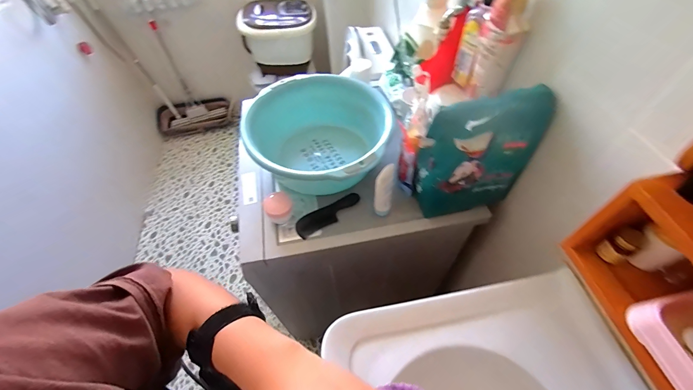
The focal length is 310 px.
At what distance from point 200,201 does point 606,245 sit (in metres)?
1.782

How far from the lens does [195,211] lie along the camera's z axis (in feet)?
5.572

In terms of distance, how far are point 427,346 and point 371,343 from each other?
0.098 metres

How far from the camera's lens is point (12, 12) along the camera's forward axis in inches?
42.34

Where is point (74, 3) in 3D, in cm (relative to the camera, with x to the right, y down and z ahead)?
(-120.5, -84.6, 135.5)

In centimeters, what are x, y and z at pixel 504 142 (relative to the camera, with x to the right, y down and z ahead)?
(29.4, -9.7, 56.7)

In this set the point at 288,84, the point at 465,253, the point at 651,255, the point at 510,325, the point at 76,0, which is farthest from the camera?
the point at 76,0

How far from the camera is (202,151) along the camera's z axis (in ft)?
6.437

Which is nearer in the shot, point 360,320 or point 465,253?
point 360,320

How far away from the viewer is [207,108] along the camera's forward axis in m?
2.004

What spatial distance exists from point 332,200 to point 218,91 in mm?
1628

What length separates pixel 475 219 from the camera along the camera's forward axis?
70.2 cm

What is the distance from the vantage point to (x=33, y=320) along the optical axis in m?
0.194

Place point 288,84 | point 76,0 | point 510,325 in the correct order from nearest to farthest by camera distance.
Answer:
point 510,325
point 288,84
point 76,0

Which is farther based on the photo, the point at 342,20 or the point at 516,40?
the point at 342,20

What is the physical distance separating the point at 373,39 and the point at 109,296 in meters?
1.321

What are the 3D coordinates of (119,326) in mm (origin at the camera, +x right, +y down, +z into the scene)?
(-175, 101, 235)

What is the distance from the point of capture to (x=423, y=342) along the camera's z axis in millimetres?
536

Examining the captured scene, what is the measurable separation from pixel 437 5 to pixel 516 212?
1.982ft

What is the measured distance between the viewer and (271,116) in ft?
2.748

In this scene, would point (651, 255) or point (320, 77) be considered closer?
point (651, 255)

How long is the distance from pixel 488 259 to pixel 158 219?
161.8 centimetres

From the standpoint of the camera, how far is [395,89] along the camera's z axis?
91.5 cm
